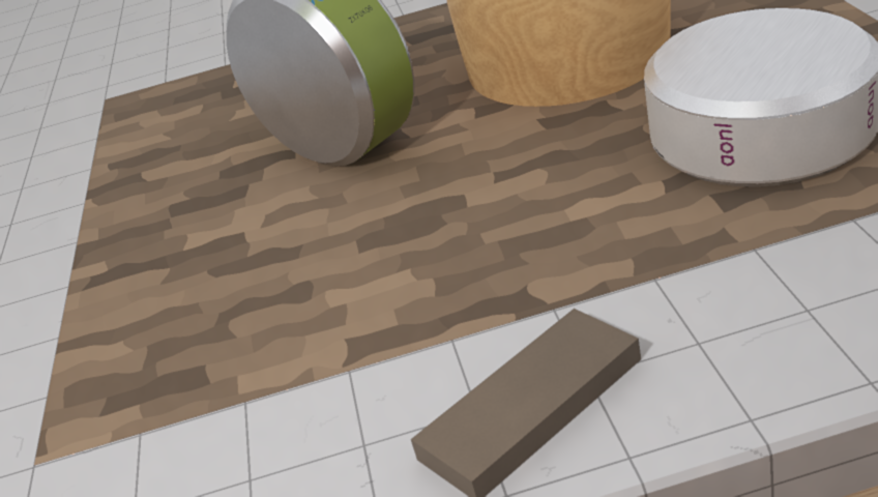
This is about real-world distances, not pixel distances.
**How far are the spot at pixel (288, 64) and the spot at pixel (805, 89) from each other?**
20.3 centimetres.

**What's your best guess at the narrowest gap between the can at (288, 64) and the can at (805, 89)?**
9.5 centimetres.

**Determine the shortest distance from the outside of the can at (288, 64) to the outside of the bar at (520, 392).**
13.5 centimetres.

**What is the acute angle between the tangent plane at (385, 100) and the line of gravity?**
12°.

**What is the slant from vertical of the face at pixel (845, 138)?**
0°.

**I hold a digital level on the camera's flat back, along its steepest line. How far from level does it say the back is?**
56°.

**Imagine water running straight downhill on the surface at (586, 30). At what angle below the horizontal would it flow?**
87°.

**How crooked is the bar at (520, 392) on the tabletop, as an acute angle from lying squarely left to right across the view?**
42°.

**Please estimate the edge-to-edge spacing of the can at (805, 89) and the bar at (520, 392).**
8.8 centimetres.

